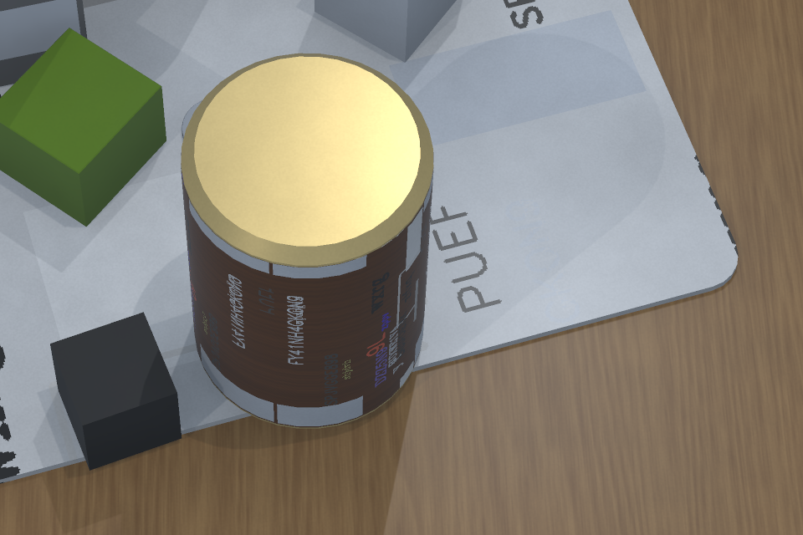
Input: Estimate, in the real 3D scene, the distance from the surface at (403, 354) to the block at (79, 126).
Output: Somewhere around 132 millimeters.
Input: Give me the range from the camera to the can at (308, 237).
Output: It's roughly 794 millimeters from the lens.
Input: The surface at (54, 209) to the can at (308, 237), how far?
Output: It comes to 159 millimeters.
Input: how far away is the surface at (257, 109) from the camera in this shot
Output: Estimated at 816 millimeters.
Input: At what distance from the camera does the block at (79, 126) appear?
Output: 903 millimeters, roughly.
